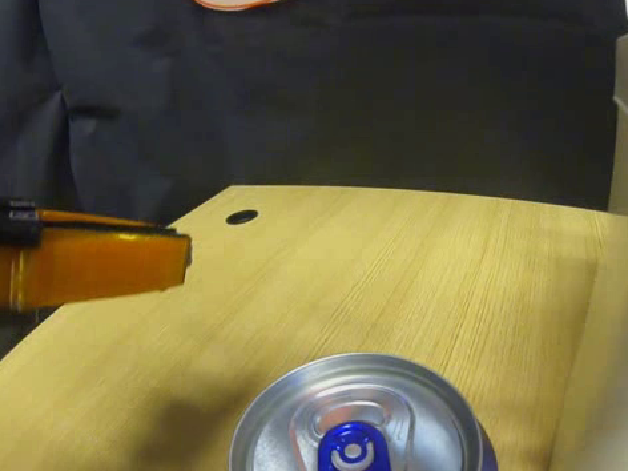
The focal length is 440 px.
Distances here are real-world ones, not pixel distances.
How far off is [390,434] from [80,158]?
0.819 meters

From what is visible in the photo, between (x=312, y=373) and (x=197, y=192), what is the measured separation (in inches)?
27.96

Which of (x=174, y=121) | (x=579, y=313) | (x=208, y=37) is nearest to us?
(x=579, y=313)

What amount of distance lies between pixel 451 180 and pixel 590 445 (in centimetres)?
47.4

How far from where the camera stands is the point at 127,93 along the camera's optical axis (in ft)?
2.127

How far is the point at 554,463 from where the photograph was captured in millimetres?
183

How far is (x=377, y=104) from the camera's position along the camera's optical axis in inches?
21.22

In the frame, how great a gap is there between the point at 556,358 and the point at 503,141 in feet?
1.052

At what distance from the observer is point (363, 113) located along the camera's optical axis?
56.0cm

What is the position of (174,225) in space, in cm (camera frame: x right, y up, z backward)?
(-22.6, 2.6, -67.0)

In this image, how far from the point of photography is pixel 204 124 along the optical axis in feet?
2.261

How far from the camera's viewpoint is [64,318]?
481 millimetres

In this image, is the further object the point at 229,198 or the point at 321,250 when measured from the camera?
the point at 229,198

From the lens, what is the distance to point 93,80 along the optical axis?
62.6cm

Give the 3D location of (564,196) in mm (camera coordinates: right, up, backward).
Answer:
(322, 74, -489)

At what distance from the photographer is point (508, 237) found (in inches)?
17.97

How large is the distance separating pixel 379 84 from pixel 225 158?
0.325 meters

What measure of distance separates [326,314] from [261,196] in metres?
0.364

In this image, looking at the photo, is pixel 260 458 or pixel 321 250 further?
pixel 321 250

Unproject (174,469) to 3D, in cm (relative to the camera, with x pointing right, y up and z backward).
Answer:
(-11.0, -18.5, -25.6)

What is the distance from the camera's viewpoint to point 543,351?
292mm

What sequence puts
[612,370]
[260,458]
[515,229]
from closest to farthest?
1. [260,458]
2. [612,370]
3. [515,229]

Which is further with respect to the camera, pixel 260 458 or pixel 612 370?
pixel 612 370
